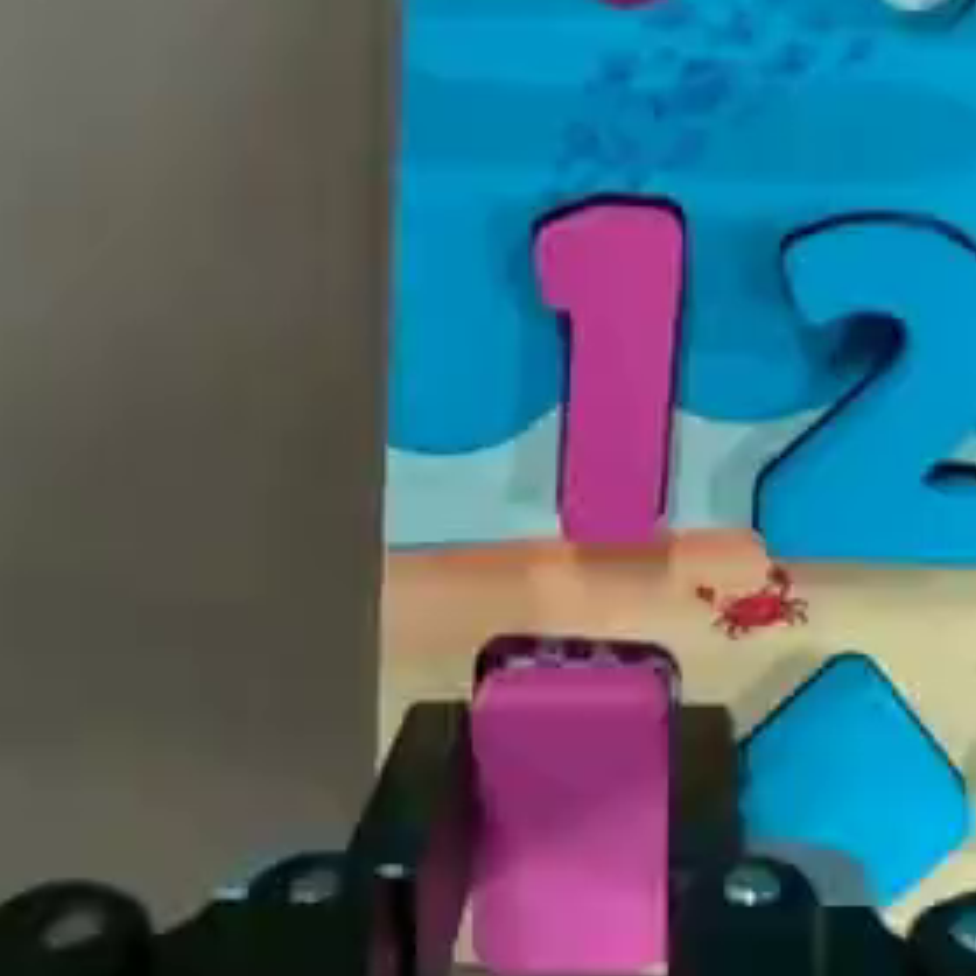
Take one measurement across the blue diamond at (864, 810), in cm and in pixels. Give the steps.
True size ≈ 2.7 cm
Edges: (777, 711), (923, 877)
Apparent size = √((923 - 777)² + (877 - 711)²) = 221 px
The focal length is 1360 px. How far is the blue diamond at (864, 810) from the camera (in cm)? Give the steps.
Depth = focal length · true size / apparent size = 1360 · 2.7 / 221 = 16.6 cm
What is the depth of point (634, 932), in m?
0.148
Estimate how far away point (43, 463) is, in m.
0.158
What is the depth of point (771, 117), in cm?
14.8
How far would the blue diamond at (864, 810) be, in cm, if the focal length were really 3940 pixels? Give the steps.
Depth = focal length · true size / apparent size = 3940 · 2.7 / 221 = 48.1 cm
